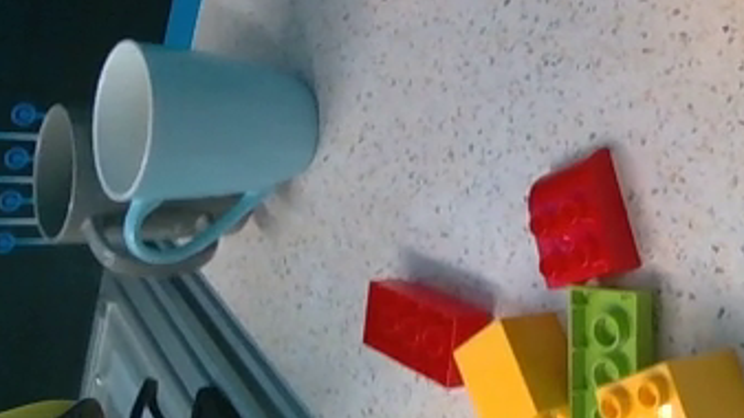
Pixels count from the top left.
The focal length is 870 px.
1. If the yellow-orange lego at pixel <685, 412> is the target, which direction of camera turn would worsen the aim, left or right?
Left.
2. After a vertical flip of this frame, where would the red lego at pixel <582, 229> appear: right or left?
Right.
